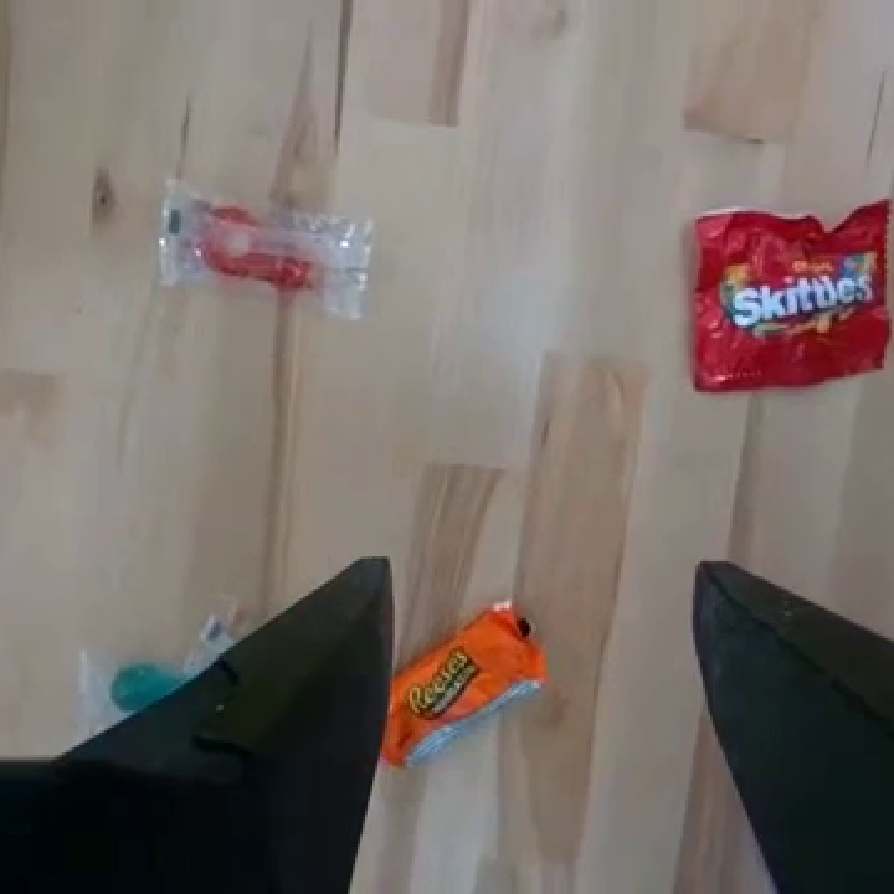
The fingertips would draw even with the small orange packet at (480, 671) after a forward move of 6.7 inches.
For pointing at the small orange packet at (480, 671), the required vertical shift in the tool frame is down.
